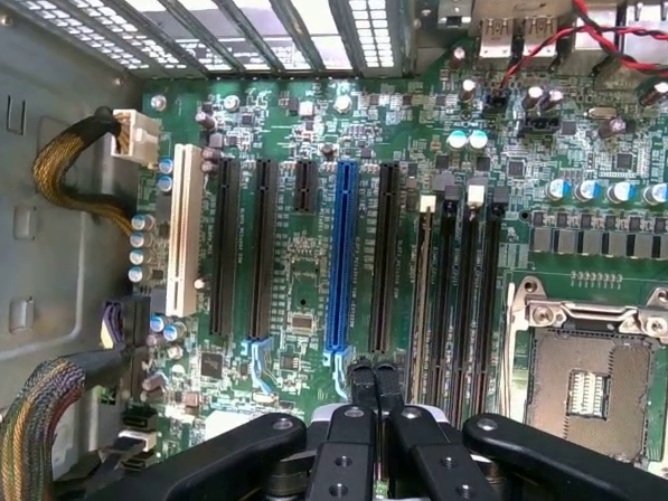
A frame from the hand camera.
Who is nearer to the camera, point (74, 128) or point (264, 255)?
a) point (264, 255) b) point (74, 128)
b
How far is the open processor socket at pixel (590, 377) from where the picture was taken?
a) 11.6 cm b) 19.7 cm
b
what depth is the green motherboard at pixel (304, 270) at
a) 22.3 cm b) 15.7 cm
a
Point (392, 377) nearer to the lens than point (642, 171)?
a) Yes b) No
a
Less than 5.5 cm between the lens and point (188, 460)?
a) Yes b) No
b
